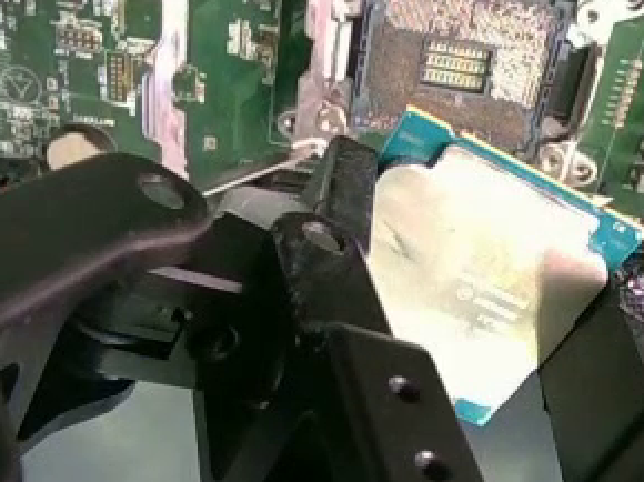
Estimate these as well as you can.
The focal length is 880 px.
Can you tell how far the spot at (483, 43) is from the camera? 0.259 m
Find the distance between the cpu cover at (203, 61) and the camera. 0.276 m
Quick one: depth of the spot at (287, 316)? 0.100 m
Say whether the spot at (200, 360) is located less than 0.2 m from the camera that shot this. yes
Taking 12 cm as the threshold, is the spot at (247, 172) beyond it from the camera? yes
